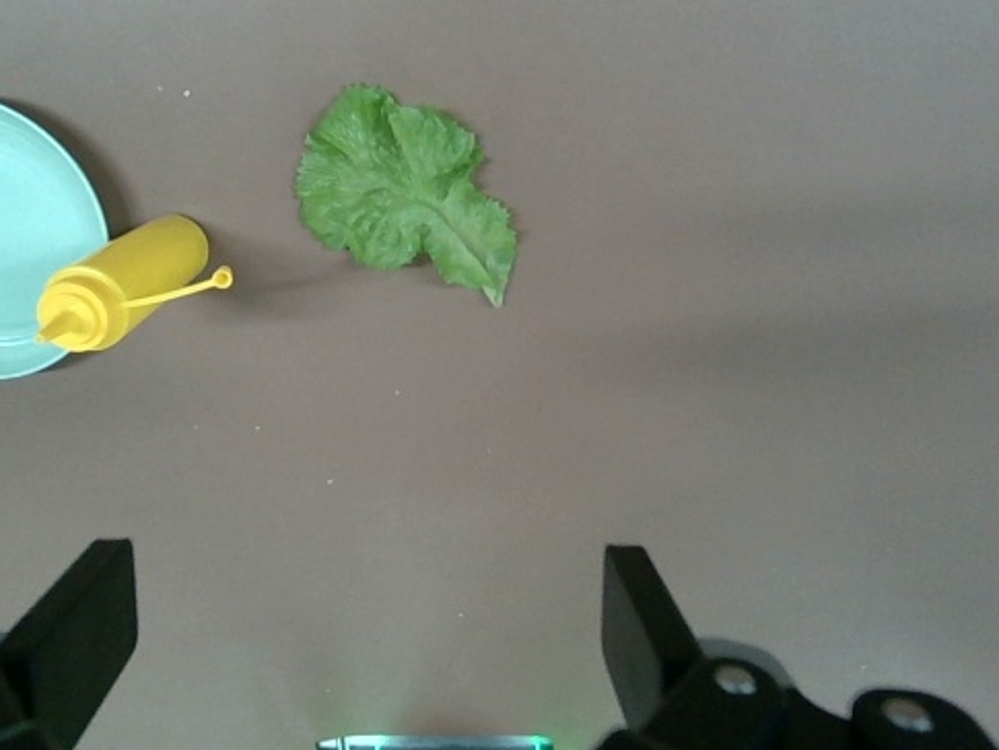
Would shifting the green lettuce leaf to the right, in the camera's view, reduce its clearance from the yellow squeeze bottle seen at x=97, y=299? -> no
Suppose the image is mirrored so that its left and right trade places. Is the yellow squeeze bottle seen at x=97, y=299 then on the right or left side? -> right
Measuring distance in pixels from the image's bottom edge, which of the yellow squeeze bottle seen at x=97, y=299 or the green lettuce leaf is farther? -> the green lettuce leaf
